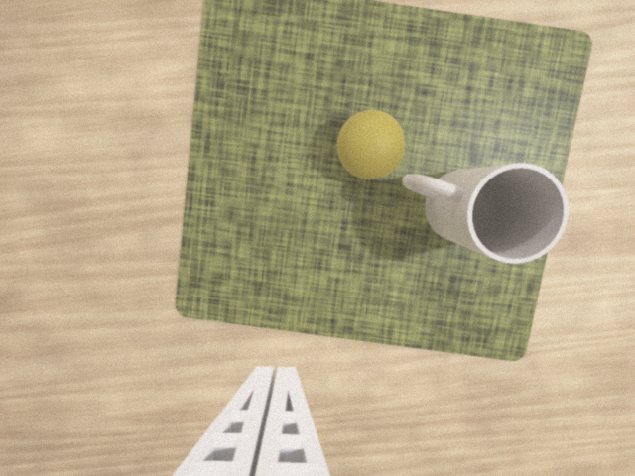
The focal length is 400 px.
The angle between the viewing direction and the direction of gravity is 7°.
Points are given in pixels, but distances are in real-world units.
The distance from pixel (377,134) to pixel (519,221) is 133 mm.
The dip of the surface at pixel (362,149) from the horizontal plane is 24°.
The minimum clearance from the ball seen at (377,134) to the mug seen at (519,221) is 11 mm.
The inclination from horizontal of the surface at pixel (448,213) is 90°.
